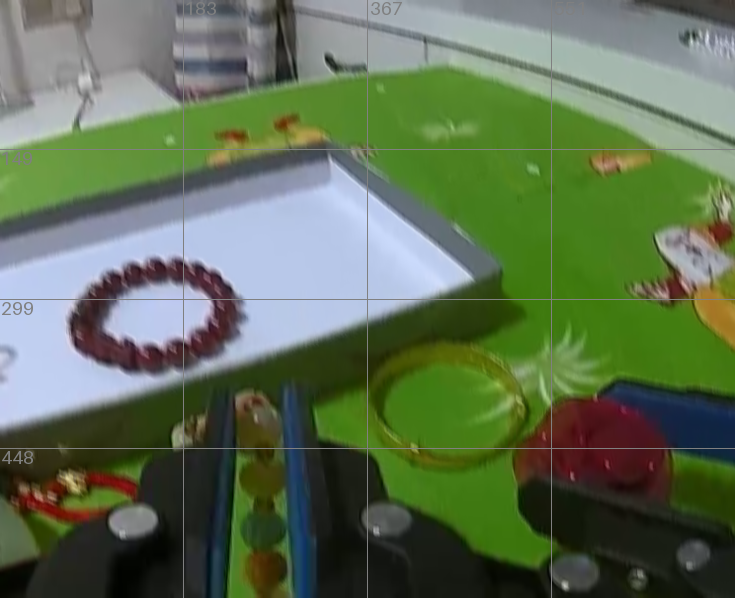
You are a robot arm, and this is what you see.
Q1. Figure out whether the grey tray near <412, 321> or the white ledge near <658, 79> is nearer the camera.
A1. the grey tray

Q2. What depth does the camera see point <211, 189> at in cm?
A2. roughly 35.0 centimeters

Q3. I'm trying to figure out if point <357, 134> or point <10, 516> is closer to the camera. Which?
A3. point <10, 516>

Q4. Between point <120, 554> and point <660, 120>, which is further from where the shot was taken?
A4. point <660, 120>

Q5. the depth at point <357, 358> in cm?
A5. roughly 23.5 centimeters

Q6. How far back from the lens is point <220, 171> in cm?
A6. roughly 34.9 centimeters

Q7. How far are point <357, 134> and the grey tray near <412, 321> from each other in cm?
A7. roughly 27.1 centimeters

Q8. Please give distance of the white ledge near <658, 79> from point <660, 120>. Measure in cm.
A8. roughly 3.4 centimeters

